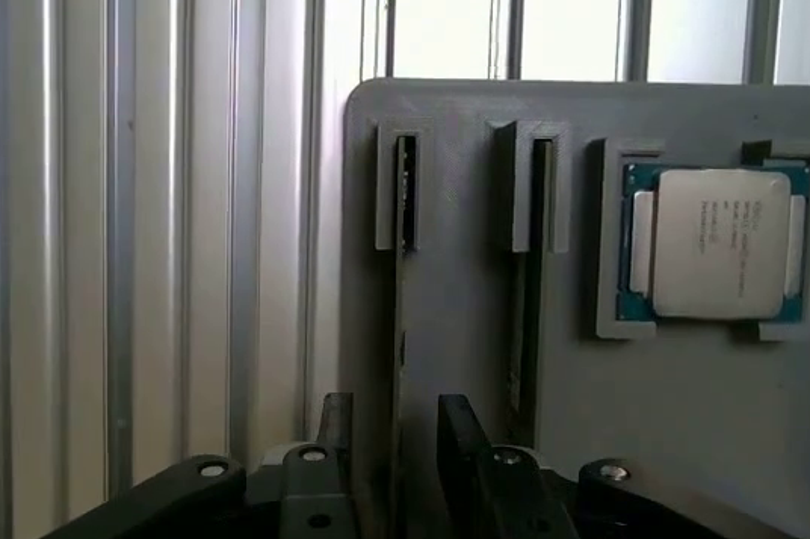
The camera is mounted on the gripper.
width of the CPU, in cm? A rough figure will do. 5 centimetres
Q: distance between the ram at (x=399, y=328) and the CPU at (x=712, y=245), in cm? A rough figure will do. 9 centimetres
